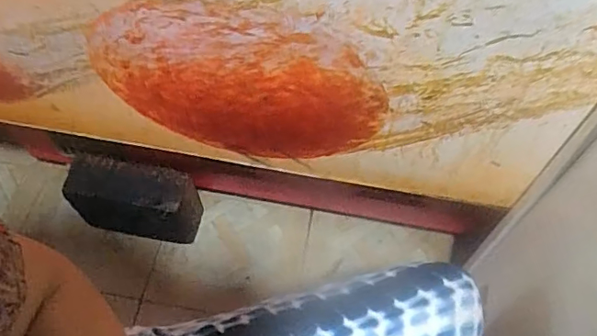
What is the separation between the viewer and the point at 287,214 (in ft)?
3.782

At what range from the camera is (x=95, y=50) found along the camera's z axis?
1.956ft

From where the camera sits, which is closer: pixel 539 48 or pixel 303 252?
pixel 539 48

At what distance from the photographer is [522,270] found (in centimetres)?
65.4

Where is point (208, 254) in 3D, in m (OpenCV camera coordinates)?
(-0.191, 0.185, 1.099)

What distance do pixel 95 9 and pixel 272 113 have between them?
226mm

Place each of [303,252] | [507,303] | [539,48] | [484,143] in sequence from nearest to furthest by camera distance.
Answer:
[539,48] < [484,143] < [507,303] < [303,252]

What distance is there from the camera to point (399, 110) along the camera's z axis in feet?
1.886

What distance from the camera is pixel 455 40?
0.471m

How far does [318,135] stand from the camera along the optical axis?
2.147 ft

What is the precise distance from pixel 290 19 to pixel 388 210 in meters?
0.621

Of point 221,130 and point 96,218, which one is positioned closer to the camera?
point 221,130

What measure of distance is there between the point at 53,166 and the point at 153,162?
386 millimetres

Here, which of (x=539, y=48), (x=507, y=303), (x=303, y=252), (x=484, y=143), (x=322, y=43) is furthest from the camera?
(x=303, y=252)

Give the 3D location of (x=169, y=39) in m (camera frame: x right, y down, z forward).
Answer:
(-0.139, -0.138, 0.553)

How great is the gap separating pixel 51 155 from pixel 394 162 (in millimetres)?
903

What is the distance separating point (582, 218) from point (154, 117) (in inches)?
20.89

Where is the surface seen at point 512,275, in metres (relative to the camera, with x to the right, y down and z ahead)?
(0.289, 0.146, 0.695)

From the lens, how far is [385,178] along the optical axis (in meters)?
0.713

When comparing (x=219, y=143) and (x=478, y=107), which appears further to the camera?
(x=219, y=143)

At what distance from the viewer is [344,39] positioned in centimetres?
49.7

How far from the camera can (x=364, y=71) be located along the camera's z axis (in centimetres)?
53.2

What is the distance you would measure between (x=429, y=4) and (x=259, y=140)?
0.324m
